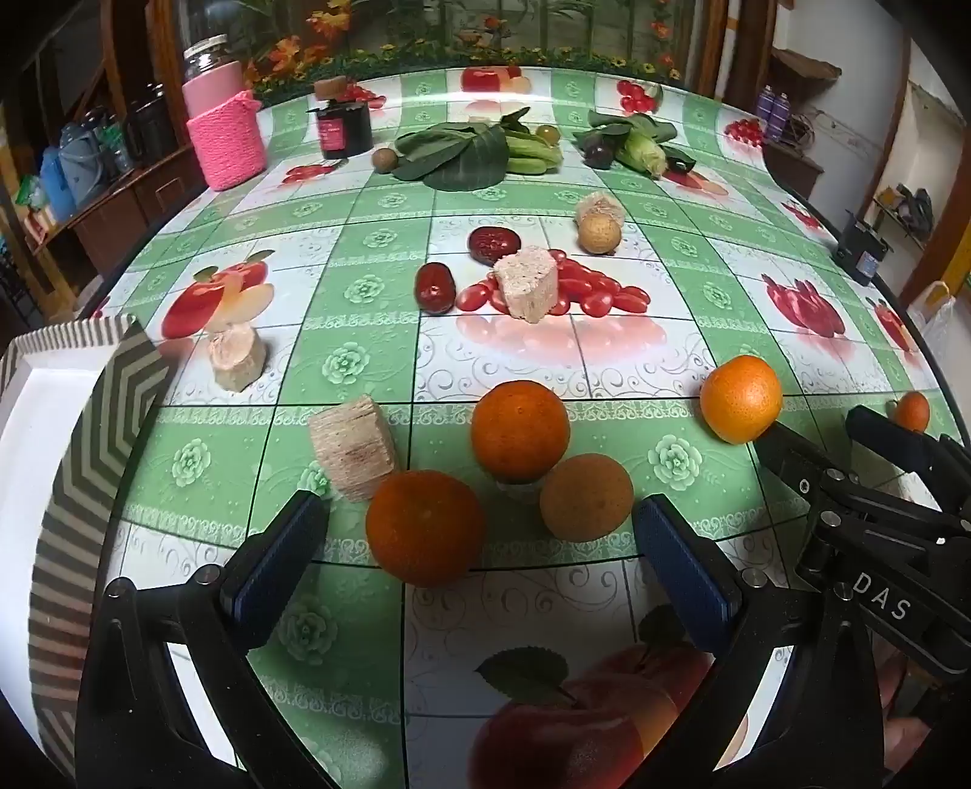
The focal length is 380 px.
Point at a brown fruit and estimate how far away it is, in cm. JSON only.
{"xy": [426, 519], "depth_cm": 8.7}
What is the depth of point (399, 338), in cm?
15.6
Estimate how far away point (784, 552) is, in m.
0.098
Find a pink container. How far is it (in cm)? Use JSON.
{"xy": [230, 152], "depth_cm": 26.3}
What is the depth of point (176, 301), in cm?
18.2
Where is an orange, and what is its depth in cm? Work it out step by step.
Position in the image: (521, 423)
Edge pixels: (482, 467), (555, 395)
Apparent span = √((555 − 482)² + (467 − 395)²) = 103 px
True span ≈ 3.1 cm
Depth = focal length × true span ÷ apparent span = 380 × 3.1 ÷ 103 = 11.4 cm
